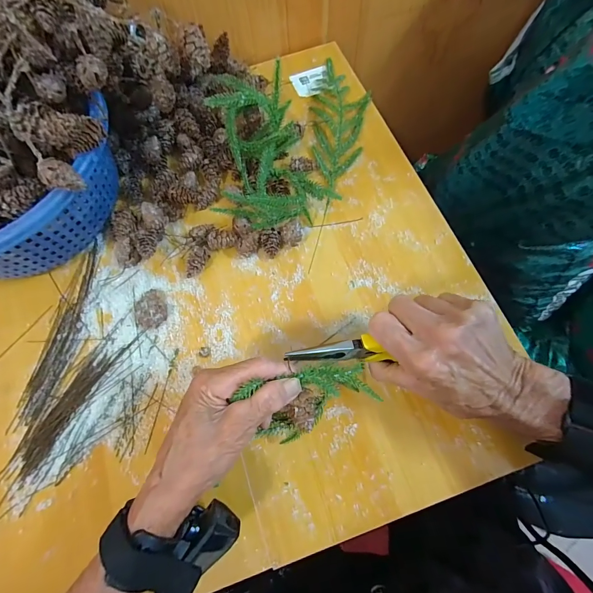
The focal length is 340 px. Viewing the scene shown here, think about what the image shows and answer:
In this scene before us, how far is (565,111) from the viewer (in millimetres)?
368

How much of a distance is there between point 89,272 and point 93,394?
144mm

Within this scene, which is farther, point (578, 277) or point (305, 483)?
point (578, 277)

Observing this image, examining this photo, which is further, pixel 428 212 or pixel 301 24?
pixel 301 24

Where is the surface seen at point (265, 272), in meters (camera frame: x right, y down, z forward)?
(-0.035, -0.027, 0.381)

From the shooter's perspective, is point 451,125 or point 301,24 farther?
point 451,125

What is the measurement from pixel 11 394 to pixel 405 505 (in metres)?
0.407

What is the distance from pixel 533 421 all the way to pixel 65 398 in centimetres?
41.3

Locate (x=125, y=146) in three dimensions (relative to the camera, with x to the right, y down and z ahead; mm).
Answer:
(-223, -195, 439)

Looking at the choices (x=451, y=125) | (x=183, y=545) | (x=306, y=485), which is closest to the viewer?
(x=183, y=545)

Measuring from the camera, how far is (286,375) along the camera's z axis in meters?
0.260

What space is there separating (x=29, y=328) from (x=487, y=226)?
0.645 metres

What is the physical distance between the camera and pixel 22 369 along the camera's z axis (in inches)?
14.33

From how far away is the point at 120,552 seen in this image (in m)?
0.206

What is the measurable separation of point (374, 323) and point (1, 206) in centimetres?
34.4

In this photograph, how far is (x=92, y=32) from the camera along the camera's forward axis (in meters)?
0.299

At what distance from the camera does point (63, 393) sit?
34.5cm

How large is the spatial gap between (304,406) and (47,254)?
0.315 m

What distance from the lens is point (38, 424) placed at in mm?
335

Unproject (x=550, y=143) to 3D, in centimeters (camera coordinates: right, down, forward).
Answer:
(32.3, -19.4, 42.8)

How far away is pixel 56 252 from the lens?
0.360 meters

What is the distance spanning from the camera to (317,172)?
42.3cm

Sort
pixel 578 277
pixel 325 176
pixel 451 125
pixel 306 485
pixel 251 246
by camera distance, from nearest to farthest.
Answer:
pixel 306 485, pixel 251 246, pixel 325 176, pixel 578 277, pixel 451 125
